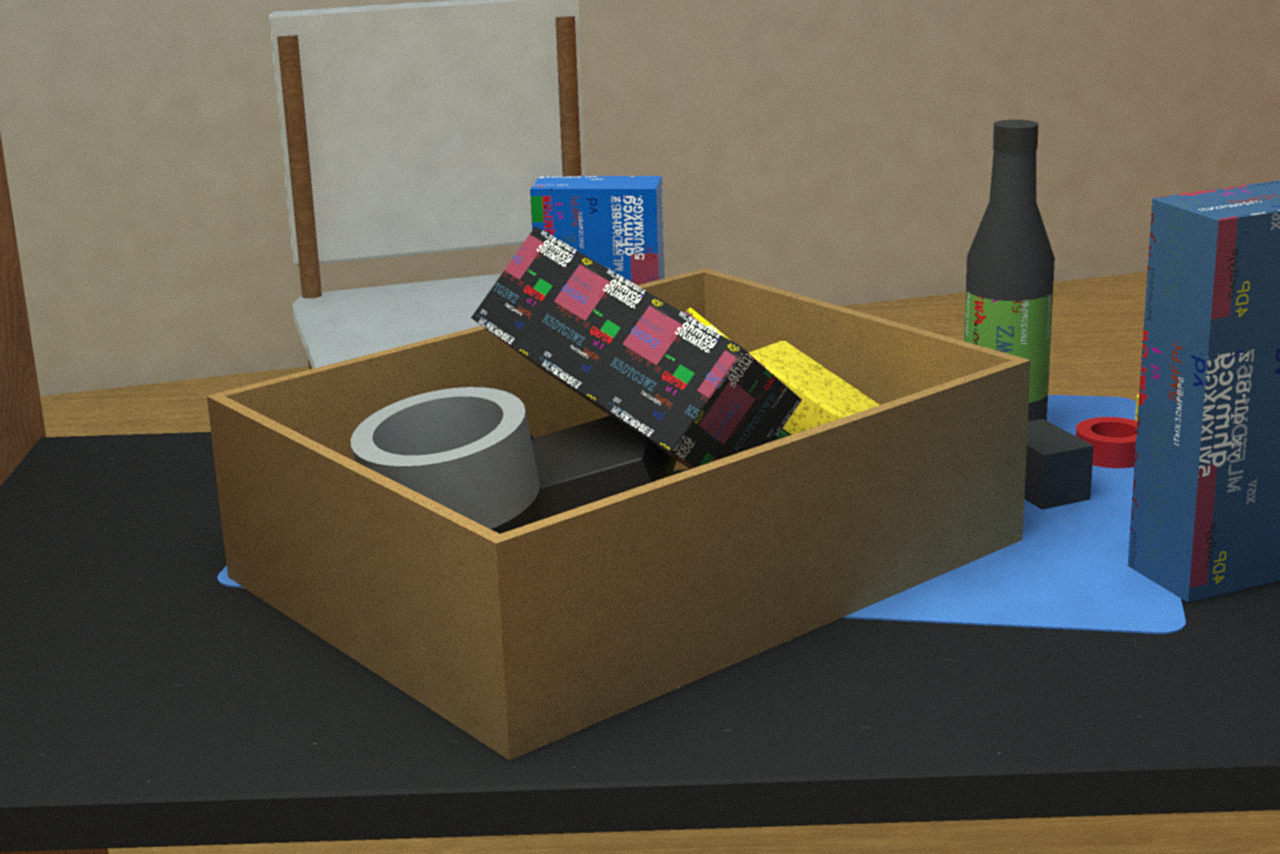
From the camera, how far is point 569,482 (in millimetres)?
1074

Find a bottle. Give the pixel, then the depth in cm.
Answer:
(1013, 263), 126.3 cm

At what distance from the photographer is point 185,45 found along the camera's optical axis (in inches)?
138.29

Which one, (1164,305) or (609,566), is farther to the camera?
(1164,305)

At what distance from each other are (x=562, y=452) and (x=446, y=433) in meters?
0.071

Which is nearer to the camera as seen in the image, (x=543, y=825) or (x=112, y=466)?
(x=543, y=825)

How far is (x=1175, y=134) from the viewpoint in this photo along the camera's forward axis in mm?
4153

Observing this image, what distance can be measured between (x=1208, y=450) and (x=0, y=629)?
712mm

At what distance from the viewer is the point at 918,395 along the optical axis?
1.082 metres

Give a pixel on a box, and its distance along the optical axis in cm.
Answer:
(634,354), 108.1 cm

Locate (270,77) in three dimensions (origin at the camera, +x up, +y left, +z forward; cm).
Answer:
(67.2, 71.0, 357.5)

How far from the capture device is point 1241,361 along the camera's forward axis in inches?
41.10

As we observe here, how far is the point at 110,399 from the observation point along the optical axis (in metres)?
3.624

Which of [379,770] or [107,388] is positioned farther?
[107,388]

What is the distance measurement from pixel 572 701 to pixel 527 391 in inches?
13.84

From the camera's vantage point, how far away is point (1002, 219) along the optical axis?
1265mm

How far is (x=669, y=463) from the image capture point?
3.664 feet

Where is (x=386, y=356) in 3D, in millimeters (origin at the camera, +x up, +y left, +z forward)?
(45, 162, 1186)
